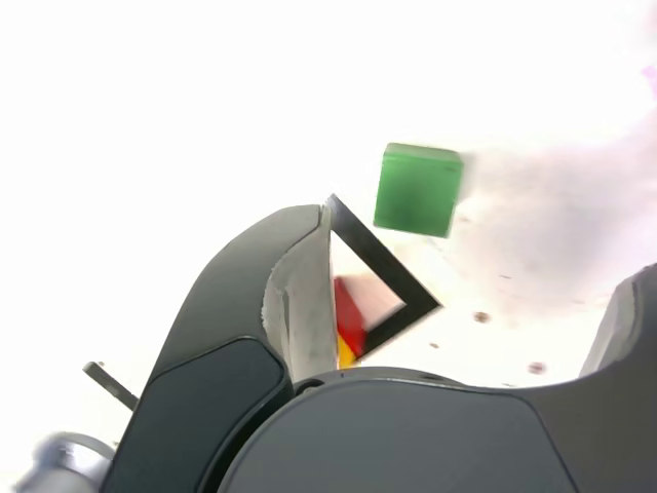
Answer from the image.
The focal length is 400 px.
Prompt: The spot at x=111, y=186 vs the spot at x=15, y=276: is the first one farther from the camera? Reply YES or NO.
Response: NO

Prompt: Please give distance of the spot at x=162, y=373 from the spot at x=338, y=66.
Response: Around 0.200 m.

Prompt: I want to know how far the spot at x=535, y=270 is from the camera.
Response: Looks like 0.245 m.

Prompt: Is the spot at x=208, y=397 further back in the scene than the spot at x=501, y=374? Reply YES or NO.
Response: NO

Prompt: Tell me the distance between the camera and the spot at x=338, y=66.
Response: Maybe 0.223 m.

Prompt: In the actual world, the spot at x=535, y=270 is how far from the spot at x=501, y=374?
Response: About 0.081 m apart.

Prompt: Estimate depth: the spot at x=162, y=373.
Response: Roughly 0.069 m from the viewpoint.

